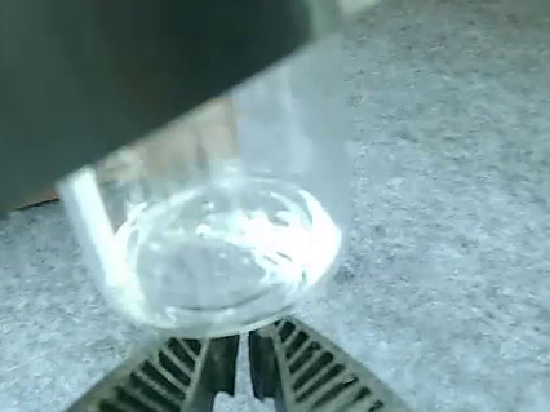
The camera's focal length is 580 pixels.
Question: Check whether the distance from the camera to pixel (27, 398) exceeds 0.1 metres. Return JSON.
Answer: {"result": true}

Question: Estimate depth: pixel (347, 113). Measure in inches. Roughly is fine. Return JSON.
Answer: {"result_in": 12}

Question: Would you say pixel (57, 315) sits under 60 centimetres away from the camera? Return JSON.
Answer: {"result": true}

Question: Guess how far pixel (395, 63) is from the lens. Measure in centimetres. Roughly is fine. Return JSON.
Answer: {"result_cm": 34}

